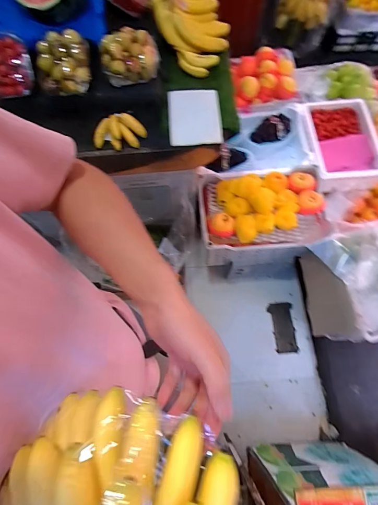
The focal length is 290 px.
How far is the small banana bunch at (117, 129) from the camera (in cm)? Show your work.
Endpoints: (93, 134), (147, 134)
Actual size ≈ 15.3 cm
Size in the image = 147 − 93 = 54 px
Distance from the camera = focal length × actual size / size in the image = 290 × 15.3 / 54 = 82.2 cm
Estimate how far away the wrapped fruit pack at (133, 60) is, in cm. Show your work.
Endpoints: (100, 56), (159, 56)
Actual size ≈ 16.0 cm
Size in the image = 159 − 100 = 59 px
Distance from the camera = focal length × actual size / size in the image = 290 × 16.0 / 59 = 78.6 cm
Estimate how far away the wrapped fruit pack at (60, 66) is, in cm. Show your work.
Endpoints: (64, 29), (64, 95)
Actual size ≈ 17.1 cm
Size in the image = 95 − 29 = 66 px
Distance from the camera = focal length × actual size / size in the image = 290 × 17.1 / 66 = 75.1 cm
